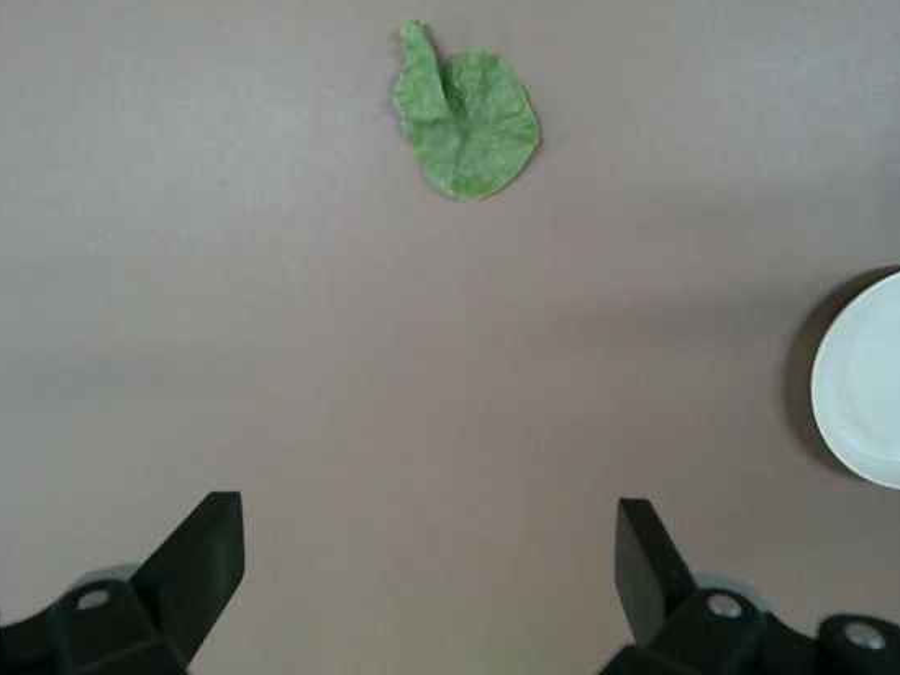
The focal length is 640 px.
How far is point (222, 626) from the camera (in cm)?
61.0
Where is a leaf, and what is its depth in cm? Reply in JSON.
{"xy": [471, 125], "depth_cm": 51.3}
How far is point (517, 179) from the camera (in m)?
0.525
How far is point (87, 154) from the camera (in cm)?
52.8
